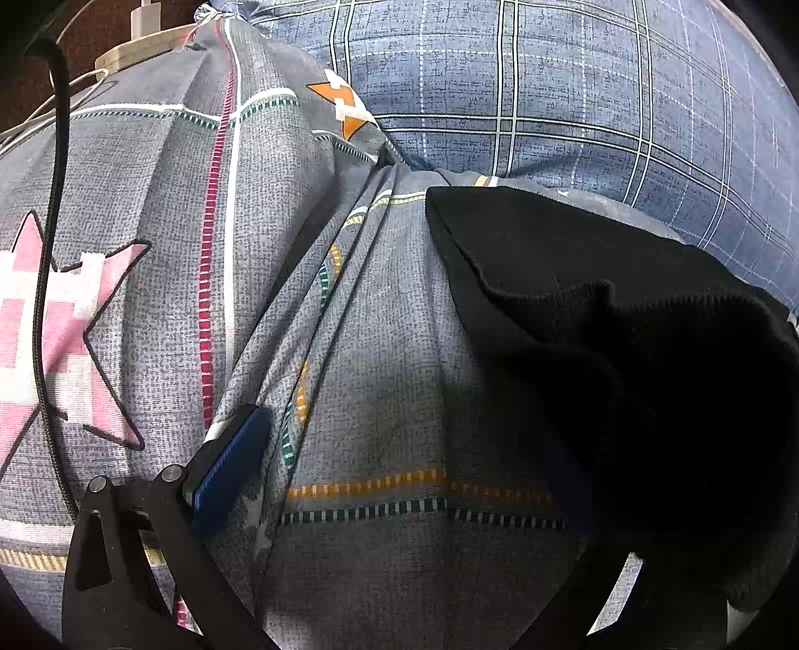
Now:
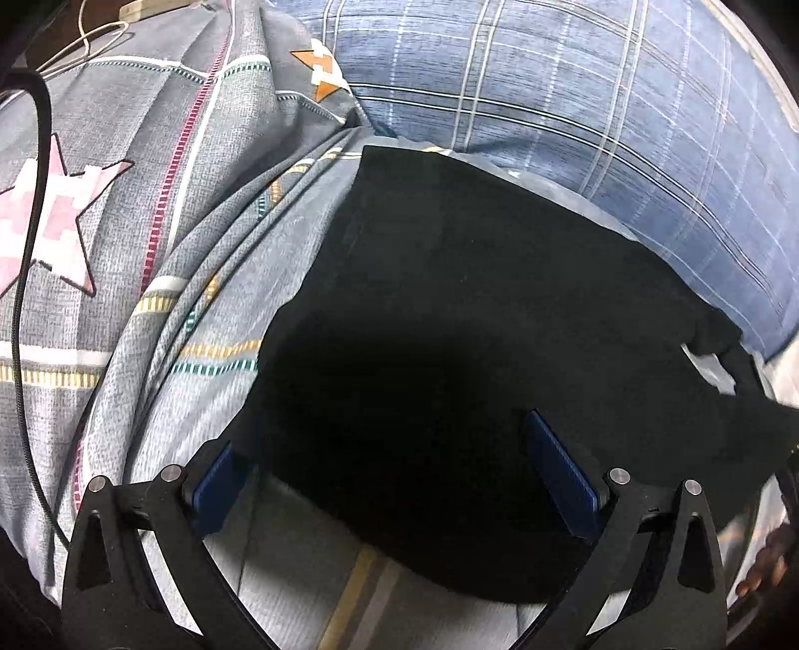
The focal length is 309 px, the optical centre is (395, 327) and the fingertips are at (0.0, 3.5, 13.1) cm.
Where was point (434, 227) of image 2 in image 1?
[547, 279]
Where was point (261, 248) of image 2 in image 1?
[349, 336]
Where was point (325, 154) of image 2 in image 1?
[376, 199]
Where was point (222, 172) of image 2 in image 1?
[277, 245]
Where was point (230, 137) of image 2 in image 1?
[275, 195]
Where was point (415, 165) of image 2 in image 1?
[494, 206]
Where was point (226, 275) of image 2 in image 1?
[315, 382]
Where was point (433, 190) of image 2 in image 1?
[521, 235]
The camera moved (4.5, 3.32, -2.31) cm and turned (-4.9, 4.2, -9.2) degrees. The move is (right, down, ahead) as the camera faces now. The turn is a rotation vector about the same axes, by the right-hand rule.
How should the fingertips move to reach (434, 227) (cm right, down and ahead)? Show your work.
In image 1: (547, 279)
Lens distortion: too large to triangulate
Depth ≈ 17.0 cm
Right of the camera ≈ 2.2 cm
Down from the camera ≈ -5.7 cm
Offset = (right, down, depth) - fingertips = (2.2, -5.7, 17.0) - (0.0, 3.5, 13.1) = (2.2, -9.2, 3.9) cm
Is that point where the fingertips would close? no
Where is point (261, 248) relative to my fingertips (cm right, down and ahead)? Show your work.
In image 1: (349, 336)
Lens distortion: too large to triangulate
Depth ≈ 15.7 cm
Right of the camera ≈ -7.5 cm
Down from the camera ≈ -4.4 cm
Offset = (right, down, depth) - fingertips = (-7.5, -4.4, 15.7) - (0.0, 3.5, 13.1) = (-7.5, -7.9, 2.6) cm
Is that point where the fingertips would close? no
